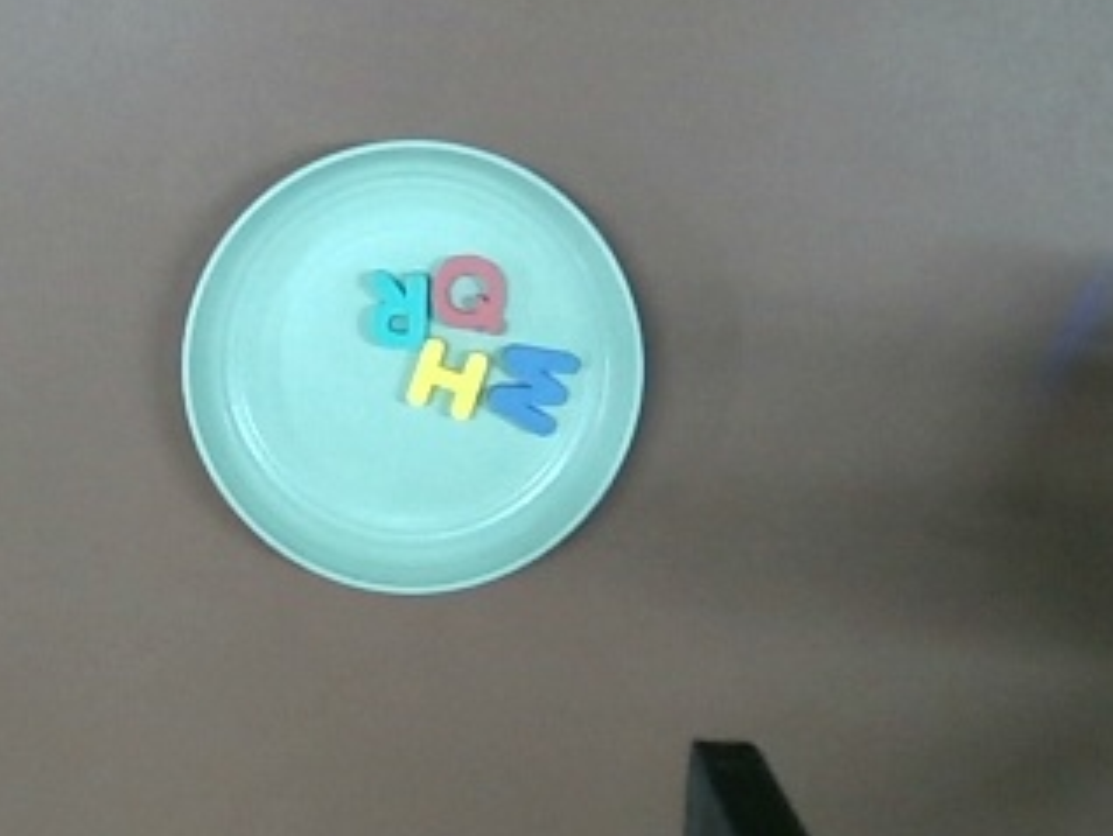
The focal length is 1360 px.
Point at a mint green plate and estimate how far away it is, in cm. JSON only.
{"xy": [400, 498], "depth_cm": 61.6}
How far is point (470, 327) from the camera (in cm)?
60.5
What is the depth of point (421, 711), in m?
0.636
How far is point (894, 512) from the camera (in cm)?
62.1
